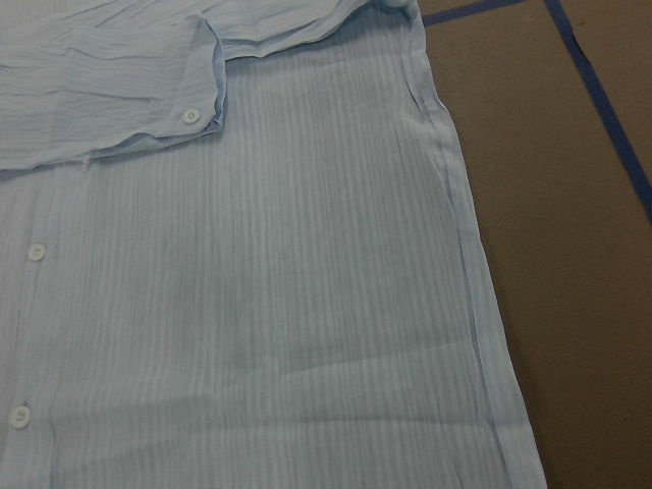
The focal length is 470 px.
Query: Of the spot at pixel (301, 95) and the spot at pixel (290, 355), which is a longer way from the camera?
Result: The spot at pixel (301, 95).
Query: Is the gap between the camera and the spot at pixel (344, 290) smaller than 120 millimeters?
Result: No.
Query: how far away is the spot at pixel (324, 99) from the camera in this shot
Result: 337 millimeters.
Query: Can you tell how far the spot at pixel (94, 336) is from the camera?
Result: 297 millimeters.
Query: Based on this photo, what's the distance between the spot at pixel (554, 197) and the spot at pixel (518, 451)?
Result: 147 millimeters.
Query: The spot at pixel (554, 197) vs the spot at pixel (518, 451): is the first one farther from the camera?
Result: Yes.
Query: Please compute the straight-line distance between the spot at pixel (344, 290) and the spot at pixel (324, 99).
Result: 143 millimeters.
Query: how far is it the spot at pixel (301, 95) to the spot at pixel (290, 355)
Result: 185 millimeters.
